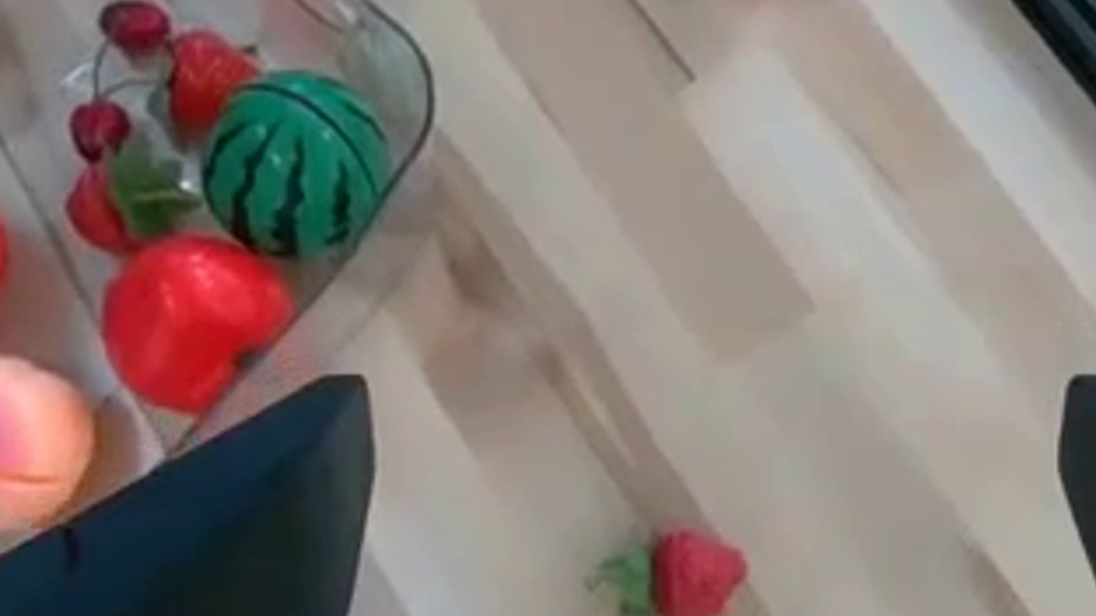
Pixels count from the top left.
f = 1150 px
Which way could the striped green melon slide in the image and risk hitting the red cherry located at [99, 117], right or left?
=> left
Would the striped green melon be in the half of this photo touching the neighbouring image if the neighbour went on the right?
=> no
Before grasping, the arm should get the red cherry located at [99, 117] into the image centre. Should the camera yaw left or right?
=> left
